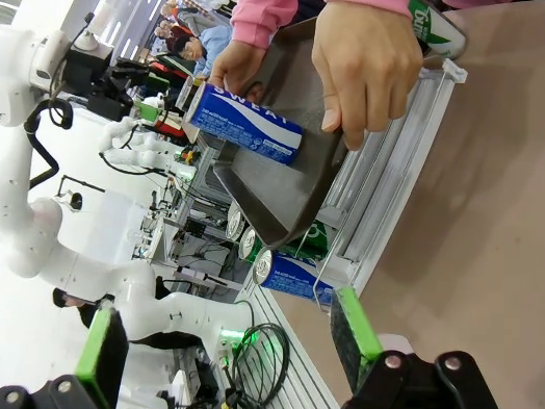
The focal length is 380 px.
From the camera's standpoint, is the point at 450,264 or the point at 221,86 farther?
the point at 221,86

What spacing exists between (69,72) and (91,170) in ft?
12.205

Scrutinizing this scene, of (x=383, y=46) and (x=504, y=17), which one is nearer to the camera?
(x=383, y=46)

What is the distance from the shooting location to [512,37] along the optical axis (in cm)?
38.1

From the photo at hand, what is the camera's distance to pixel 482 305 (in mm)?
330

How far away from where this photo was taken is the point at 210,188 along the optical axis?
3014 mm

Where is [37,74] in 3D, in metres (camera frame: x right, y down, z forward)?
(-0.349, -0.196, 0.462)

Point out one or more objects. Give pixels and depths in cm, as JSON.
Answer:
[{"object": "tray", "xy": [285, 188], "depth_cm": 47.1}]

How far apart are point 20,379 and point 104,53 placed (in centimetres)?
299.5

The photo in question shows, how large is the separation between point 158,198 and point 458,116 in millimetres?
3715

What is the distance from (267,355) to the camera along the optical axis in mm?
926

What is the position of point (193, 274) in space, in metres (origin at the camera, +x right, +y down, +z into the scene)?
(-0.664, 0.593, 3.108)

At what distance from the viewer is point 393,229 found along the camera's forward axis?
1.607 ft

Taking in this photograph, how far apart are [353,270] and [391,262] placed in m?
0.061

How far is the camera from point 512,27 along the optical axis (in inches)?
15.04

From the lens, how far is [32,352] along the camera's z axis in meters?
2.603

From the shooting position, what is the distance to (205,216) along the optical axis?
332.7cm
